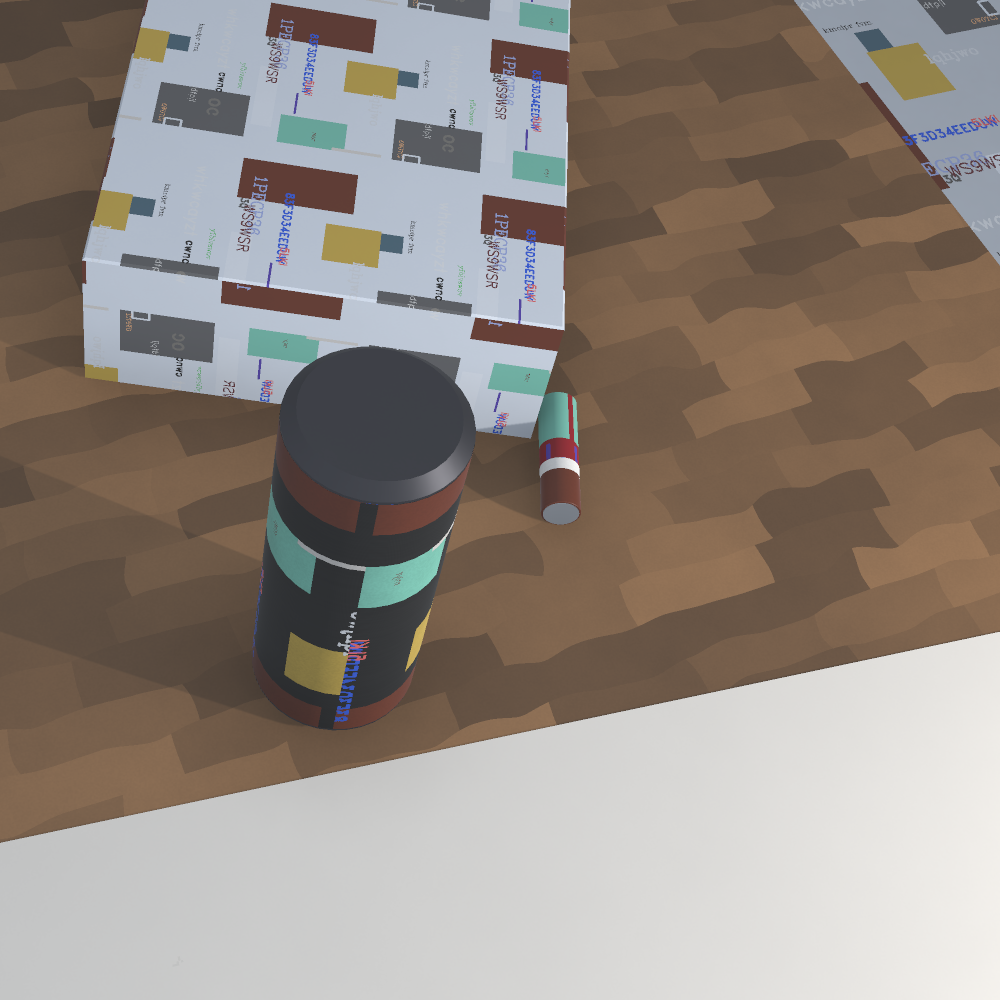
The point at x=702, y=320 is farther from the camera than the can at x=357, y=532 by 0.227 m.
The range from the camera to the point at x=371, y=128 is 0.632 m.
The battery at x=559, y=459 is at a depth of 0.621 m.
The actual distance between the can at x=357, y=532 and the battery at x=559, y=459 is close to 0.168 m.
In this image, the depth of the point at x=474, y=192 is roughly 0.623 m.
The estimated distance from the point at x=371, y=128 to the point at x=566, y=903 is 0.284 m.
The point at x=566, y=903 sits 0.538 m from the camera.
